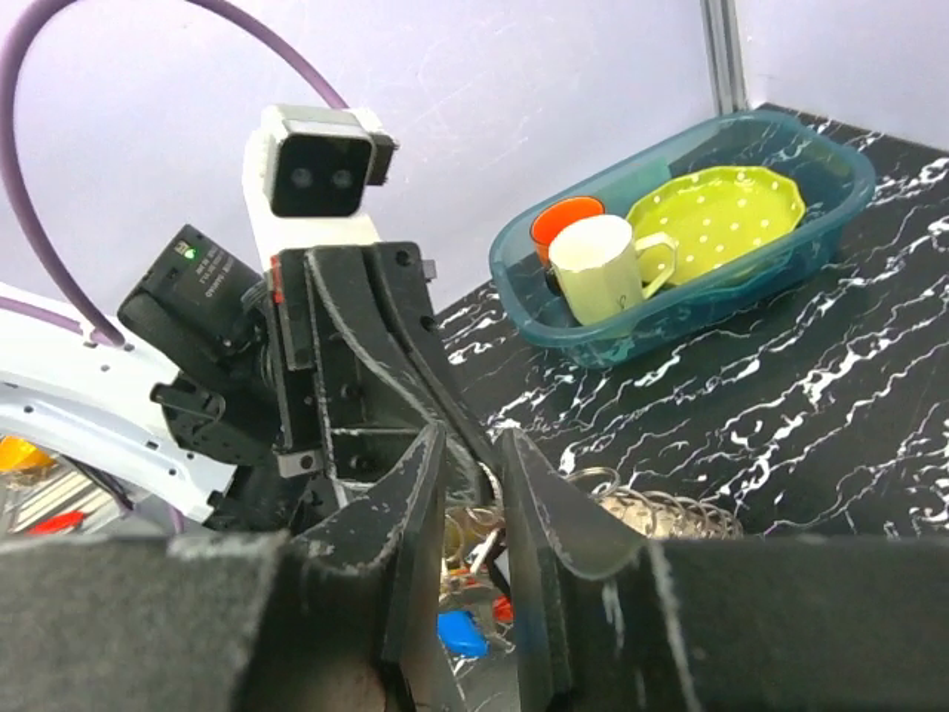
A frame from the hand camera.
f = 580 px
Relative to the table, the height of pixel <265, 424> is 25.3 centimeters.
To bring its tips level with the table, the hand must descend 34.5 centimeters.
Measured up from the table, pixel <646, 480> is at 0.0 centimeters.
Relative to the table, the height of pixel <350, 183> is 36.0 centimeters.
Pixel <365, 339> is 33.0 centimeters above the table.
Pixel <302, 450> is 29.7 centimeters above the table.
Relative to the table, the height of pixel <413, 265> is 32.6 centimeters.
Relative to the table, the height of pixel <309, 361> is 32.4 centimeters.
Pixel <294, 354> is 33.0 centimeters above the table.
